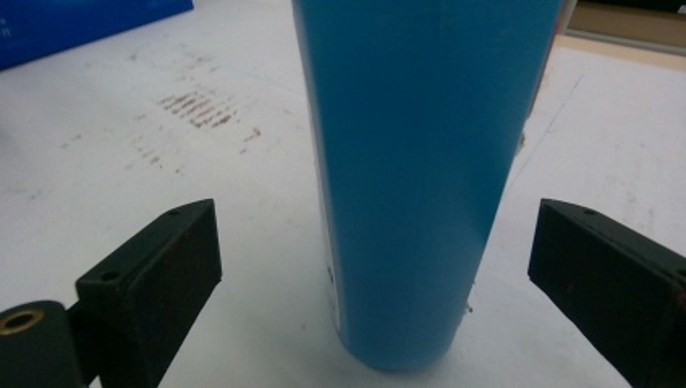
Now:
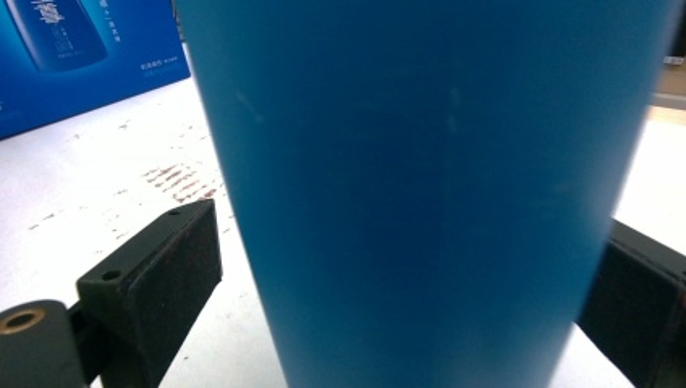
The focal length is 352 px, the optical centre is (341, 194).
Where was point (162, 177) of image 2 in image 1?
[178, 104]
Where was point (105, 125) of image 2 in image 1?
[114, 55]
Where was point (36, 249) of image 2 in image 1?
[71, 165]
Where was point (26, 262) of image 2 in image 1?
[64, 175]
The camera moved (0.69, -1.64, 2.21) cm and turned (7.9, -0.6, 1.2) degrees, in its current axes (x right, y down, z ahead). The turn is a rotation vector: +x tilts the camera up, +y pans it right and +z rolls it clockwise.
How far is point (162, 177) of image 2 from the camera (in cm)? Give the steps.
In image 1: (178, 104)
Lens distortion: small
Without the rotation = (178, 104) rotated by (-7.9, 0.6, -1.2) degrees = (185, 158)
Parallax in x = 185 - 162 = 23 px
Pixels from centre = 185 - 341 = -156 px
Depth = (focal length × move right - pixels from centre × move ahead) / parallax = (352 × 0.69 - (-156) × 2.21) / 23 = (242.88 - (-344.76)) / 23 = 587.64 / 23 = 25.5 cm
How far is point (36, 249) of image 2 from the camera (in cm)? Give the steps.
In image 1: (71, 165)
Lens distortion: small
Without the rotation = (71, 165) rotated by (-7.9, 0.6, -1.2) degrees = (77, 219)
Parallax in x = 77 - 36 = 41 px
Pixels from centre = 77 - 341 = -264 px
Depth = (focal length × move right - pixels from centre × move ahead) / parallax = (352 × 0.69 - (-264) × 2.21) / 41 = (242.88 - (-583.44)) / 41 = 826.32 / 41 = 20.2 cm
